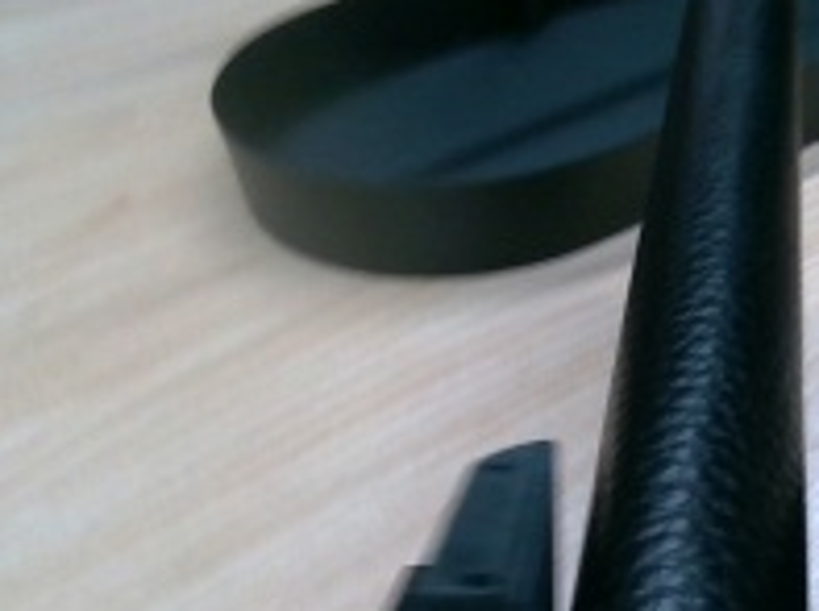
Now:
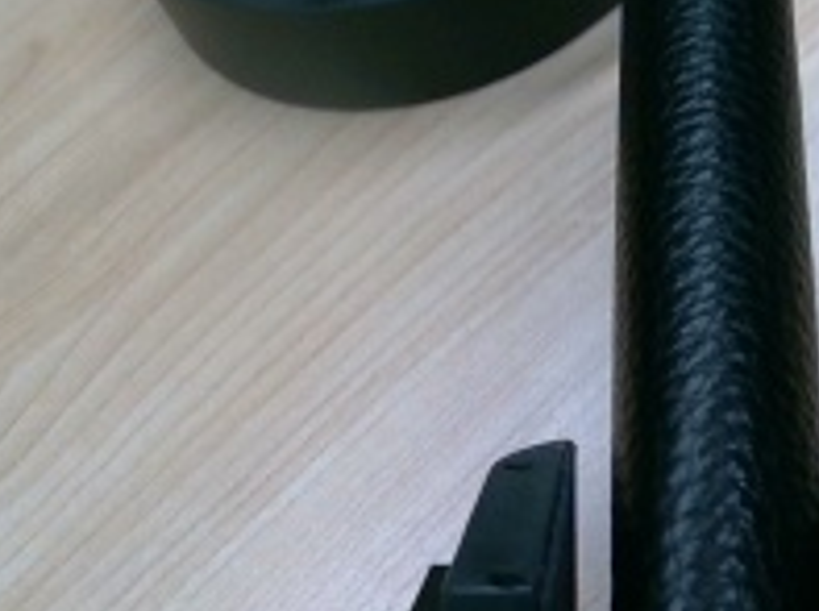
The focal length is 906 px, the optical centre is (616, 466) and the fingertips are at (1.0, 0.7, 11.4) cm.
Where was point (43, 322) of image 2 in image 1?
[48, 399]
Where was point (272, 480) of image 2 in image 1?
[224, 552]
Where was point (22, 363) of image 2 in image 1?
[16, 430]
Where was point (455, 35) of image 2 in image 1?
[484, 224]
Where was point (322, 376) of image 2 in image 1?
[294, 472]
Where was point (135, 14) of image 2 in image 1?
[213, 188]
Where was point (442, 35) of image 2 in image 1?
[474, 222]
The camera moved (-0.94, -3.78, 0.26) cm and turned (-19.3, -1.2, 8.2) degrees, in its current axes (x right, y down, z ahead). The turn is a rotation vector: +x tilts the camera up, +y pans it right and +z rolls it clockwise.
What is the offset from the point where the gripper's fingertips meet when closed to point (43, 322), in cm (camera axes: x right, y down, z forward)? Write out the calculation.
Match in image 1: (48, 399)
Lens distortion: small
With the camera's turn undone = (48, 399) rotated by (19.3, 1.2, -8.2) degrees = (9, 165)
Shift in y = 165 - 322 = -157 px
Pixels from centre = 165 - 466 = -301 px
Depth = (focal length * move down - pixels from centre * move ahead) / shift = (906 * (-3.78) - (-301) * 0.26) / (-157) = (-3424.68 - (-78.26)) / (-157) = -3346.42 / (-157) = 21.3 cm
Right of the camera = (x - centre x) * depth / focal length = (43 - 616) * 21.3 / 906 = -13.5 cm
Down from the camera = (y - centre y) * depth / focal length = (322 - 466) * 21.3 / 906 = -3.4 cm
From the fingertips = (right, down, depth) - fingertips = (-13.5, -3.4, 21.3) - (1.0, 0.7, 11.4) = (-14.5, -4.1, 9.9) cm
Between the fingers? no
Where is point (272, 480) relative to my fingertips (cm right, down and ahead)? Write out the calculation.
Match in image 1: (224, 552)
Lens distortion: small
With the camera's turn undone = (224, 552) rotated by (19.3, 1.2, -8.2) degrees = (235, 299)
Shift in y = 299 - 480 = -181 px
Pixels from centre = 299 - 466 = -167 px
Depth = (focal length * move down - pixels from centre * move ahead) / shift = (906 * (-3.78) - (-167) * 0.26) / (-181) = (-3424.68 - (-43.42)) / (-181) = -3381.26 / (-181) = 18.7 cm
Right of the camera = (x - centre x) * depth / focal length = (272 - 616) * 18.7 / 906 = -7.1 cm
Down from the camera = (y - centre y) * depth / focal length = (480 - 466) * 18.7 / 906 = 0.3 cm
From the fingertips = (right, down, depth) - fingertips = (-7.1, 0.3, 18.7) - (1.0, 0.7, 11.4) = (-8.1, -0.4, 7.3) cm
Between the fingers? no
